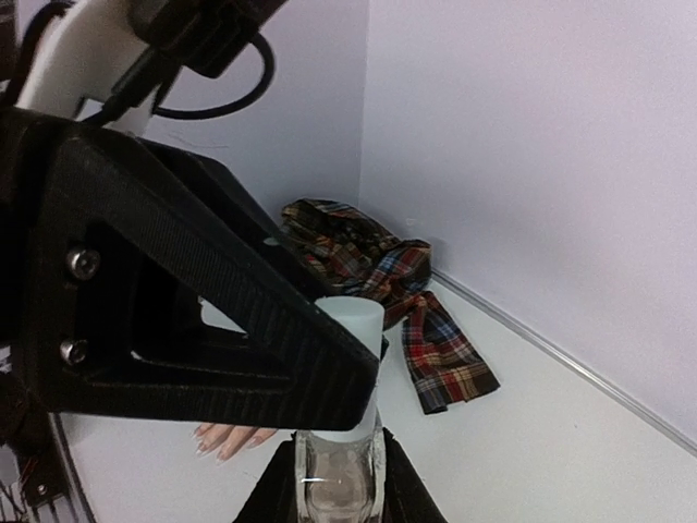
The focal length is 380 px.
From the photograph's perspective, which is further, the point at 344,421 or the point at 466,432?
the point at 466,432

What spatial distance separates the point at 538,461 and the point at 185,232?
54.5 cm

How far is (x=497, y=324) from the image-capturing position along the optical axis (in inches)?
25.02

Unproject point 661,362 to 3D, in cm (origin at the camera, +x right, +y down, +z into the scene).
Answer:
(52.8, 16.5, 44.5)

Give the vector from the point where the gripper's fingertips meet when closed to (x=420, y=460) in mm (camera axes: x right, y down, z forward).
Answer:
(102, 205, 340)

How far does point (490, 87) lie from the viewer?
0.54 metres

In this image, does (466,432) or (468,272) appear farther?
(468,272)

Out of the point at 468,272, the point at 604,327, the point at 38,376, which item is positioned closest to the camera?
the point at 38,376

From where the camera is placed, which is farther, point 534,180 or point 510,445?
point 534,180

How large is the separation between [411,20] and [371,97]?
19.9cm

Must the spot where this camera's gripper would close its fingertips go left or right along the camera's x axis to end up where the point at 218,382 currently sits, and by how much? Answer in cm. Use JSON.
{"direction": "left", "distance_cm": 2.7}

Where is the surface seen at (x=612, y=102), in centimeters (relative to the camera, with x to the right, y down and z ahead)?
(38.1, -22.3, 39.8)

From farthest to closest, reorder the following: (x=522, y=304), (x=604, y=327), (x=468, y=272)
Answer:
(x=468, y=272) → (x=522, y=304) → (x=604, y=327)

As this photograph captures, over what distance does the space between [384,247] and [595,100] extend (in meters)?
0.44

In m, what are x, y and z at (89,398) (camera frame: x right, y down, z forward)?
(-0.054, 0.029, 0.065)

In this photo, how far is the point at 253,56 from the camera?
540 millimetres

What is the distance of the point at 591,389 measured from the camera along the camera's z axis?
0.51m

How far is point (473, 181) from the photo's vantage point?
646 mm

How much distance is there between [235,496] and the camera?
0.38m

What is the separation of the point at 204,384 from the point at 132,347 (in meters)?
0.02

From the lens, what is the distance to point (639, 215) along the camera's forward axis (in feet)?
1.39

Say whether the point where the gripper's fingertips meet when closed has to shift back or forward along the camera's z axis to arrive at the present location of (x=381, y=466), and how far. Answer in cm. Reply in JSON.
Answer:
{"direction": "back", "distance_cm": 1.9}

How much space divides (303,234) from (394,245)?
0.577 ft

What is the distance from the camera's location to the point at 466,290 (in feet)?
2.35

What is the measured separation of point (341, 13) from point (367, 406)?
2.366ft

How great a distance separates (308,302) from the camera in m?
0.07

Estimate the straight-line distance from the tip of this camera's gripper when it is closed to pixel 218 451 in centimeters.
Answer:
42.1
